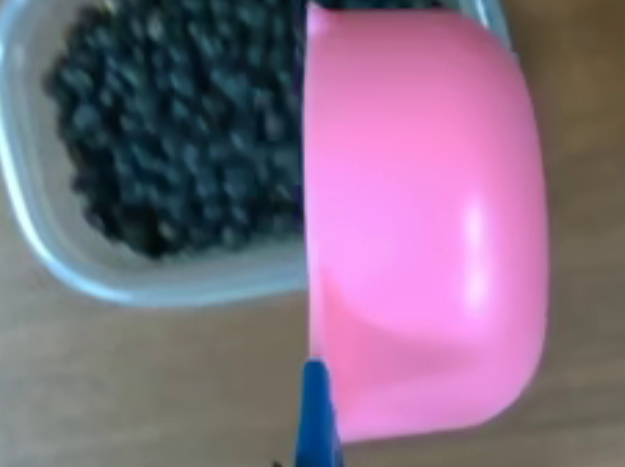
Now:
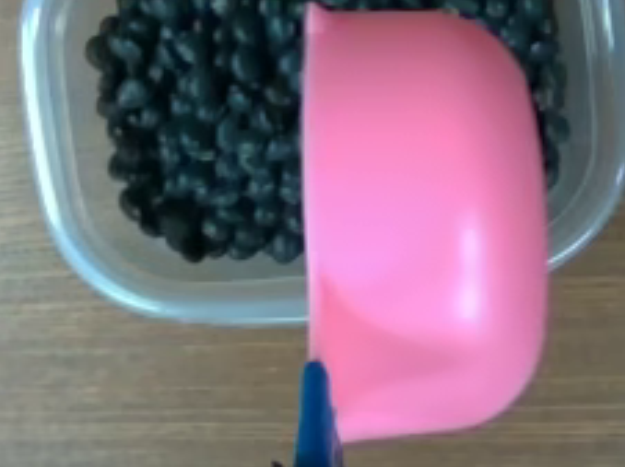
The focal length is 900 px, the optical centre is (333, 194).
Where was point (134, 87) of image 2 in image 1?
[87, 111]
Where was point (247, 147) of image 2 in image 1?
[191, 152]
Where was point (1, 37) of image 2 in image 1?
out of view
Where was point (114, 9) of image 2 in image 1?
[63, 46]
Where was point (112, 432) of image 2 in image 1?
[95, 441]
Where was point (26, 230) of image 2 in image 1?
[0, 263]
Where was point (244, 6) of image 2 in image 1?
[176, 32]
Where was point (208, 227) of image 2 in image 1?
[164, 228]
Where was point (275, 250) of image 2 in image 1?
[224, 241]
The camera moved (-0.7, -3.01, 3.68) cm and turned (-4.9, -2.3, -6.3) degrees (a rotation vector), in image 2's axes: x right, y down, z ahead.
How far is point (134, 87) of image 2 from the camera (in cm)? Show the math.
In image 1: (87, 111)
Lens distortion: small
Without the rotation = (87, 111) rotated by (4.9, 2.3, 6.3) degrees = (137, 9)
Disparity in y = 9 - 87 = -78 px
Pixels from centre = 9 - 194 = -185 px
Depth = (focal length * move down - pixels from centre * move ahead) / disparity = (900 * (-3.01) - (-185) * 3.68) / (-78) = (-2709 - (-680.8)) / (-78) = -2028.2 / (-78) = 26.0 cm
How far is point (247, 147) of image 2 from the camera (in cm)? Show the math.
In image 1: (191, 152)
Lens distortion: small
Without the rotation = (191, 152) rotated by (4.9, 2.3, 6.3) degrees = (236, 61)
Disparity in y = 61 - 147 = -86 px
Pixels from centre = 61 - 194 = -133 px
Depth = (focal length * move down - pixels from centre * move ahead) / disparity = (900 * (-3.01) - (-133) * 3.68) / (-86) = (-2709 - (-489.44)) / (-86) = -2219.56 / (-86) = 25.8 cm
